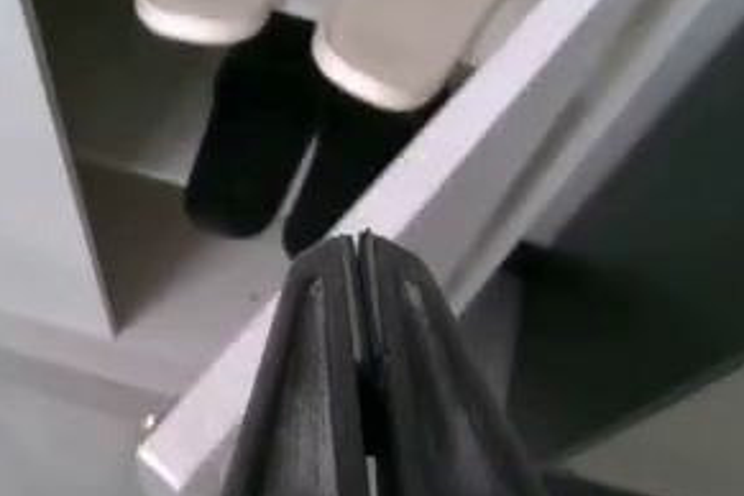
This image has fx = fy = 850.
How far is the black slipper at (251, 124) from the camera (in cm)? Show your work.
Real span ≈ 8.7 cm
Edges: (211, 113), (310, 140)
Span in the image = sqrt((310 - 211)^2 + (140 - 113)^2) = 103 px
Depth = focal length * real span / span in the image = 850 * 8.7 / 103 = 71.8 cm
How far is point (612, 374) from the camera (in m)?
0.764
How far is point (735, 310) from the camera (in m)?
0.586
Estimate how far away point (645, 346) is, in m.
0.711
